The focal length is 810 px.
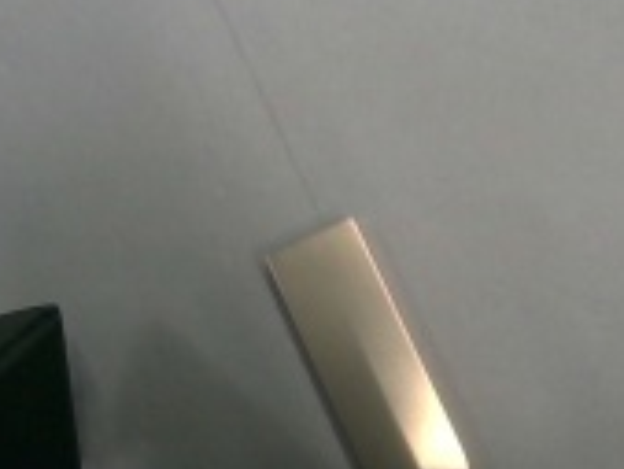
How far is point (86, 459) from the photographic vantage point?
0.10m

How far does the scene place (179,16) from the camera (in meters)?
0.11

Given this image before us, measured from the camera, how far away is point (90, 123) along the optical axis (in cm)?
10.9

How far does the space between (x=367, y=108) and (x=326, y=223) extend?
0.02 metres

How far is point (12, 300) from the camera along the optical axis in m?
0.11

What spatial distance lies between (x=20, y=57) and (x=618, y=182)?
0.262ft

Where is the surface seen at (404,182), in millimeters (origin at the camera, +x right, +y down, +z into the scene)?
(12, -7, 104)

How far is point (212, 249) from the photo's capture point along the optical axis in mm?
105

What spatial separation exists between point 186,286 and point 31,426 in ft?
0.10

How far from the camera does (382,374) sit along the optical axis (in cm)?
9.9

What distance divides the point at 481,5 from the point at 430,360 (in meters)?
0.05

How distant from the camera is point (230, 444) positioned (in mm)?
101

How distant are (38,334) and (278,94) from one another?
0.04m

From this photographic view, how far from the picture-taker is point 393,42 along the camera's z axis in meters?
0.11

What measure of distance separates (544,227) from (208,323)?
1.77 inches

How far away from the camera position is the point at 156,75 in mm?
109

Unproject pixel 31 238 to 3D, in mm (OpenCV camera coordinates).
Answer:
(-36, 1, 107)

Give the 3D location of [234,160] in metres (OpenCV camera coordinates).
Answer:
(-0.010, -0.009, 0.106)
